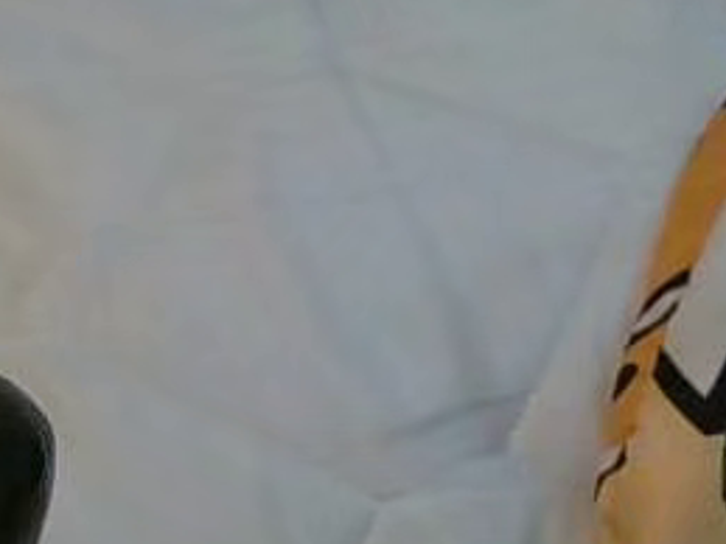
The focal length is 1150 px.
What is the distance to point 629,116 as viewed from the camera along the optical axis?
319mm

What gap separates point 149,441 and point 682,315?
0.423ft

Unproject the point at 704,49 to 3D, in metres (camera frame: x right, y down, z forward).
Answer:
(0.097, -0.062, 0.332)

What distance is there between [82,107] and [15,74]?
0.091ft

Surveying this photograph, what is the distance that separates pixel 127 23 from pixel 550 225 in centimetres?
15.0

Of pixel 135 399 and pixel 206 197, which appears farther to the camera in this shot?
pixel 206 197

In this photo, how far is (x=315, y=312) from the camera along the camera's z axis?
288 mm

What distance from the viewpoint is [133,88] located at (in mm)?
339

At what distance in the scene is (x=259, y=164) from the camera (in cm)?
31.8

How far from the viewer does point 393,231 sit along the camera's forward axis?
0.30 m

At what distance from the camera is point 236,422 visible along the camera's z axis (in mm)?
271

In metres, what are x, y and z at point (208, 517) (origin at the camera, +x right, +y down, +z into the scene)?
(-0.036, 0.057, 0.258)

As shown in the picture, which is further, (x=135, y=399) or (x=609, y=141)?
(x=609, y=141)

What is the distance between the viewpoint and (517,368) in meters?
0.28

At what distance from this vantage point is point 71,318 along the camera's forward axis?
289 mm

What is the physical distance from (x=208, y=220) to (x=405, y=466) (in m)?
0.09

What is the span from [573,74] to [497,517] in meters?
0.14

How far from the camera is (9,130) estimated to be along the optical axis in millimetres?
331

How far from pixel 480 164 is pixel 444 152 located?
0.035 feet

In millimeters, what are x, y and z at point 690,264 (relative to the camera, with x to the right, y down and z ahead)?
(78, -1, 276)
